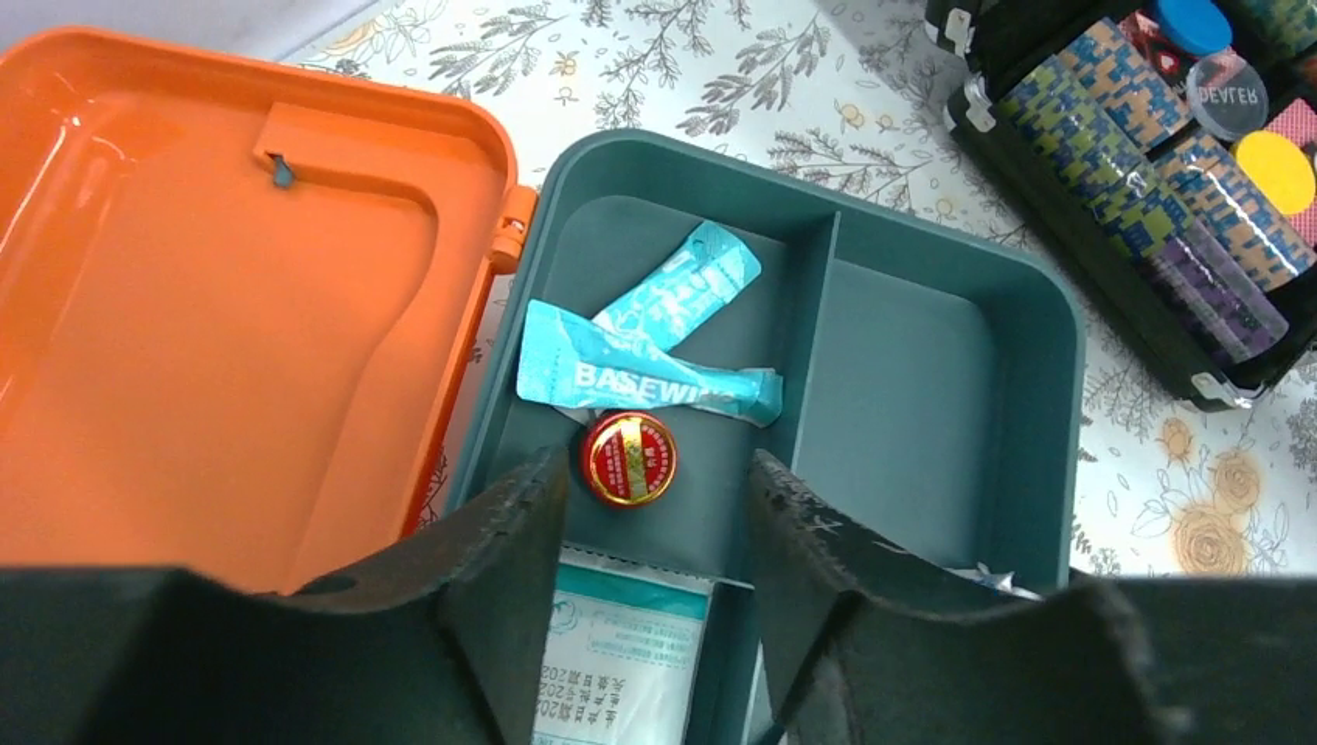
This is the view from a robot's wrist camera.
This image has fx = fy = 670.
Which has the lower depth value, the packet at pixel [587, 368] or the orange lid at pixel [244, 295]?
the packet

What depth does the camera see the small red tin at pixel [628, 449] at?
17.3 cm

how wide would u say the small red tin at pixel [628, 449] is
2.5 cm

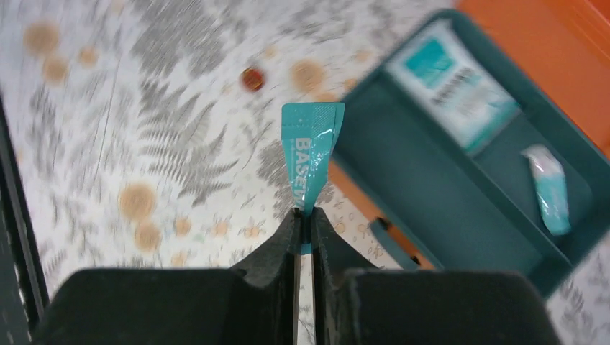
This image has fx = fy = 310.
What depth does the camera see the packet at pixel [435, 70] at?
25.0 cm

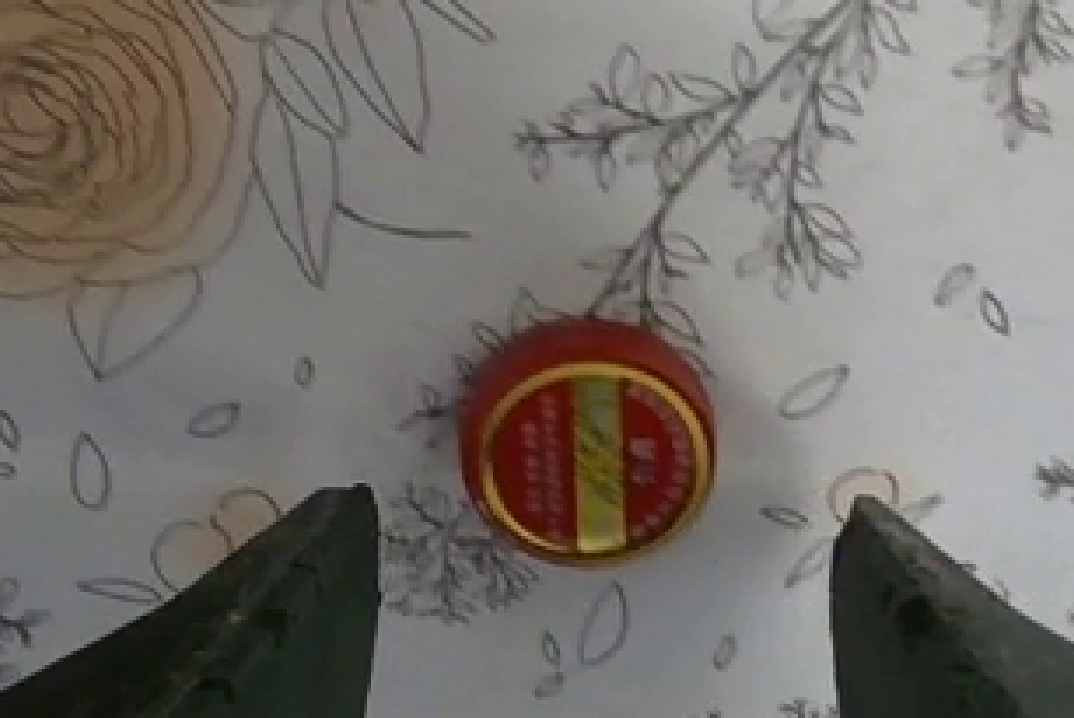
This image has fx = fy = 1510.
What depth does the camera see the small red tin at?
14.9 cm

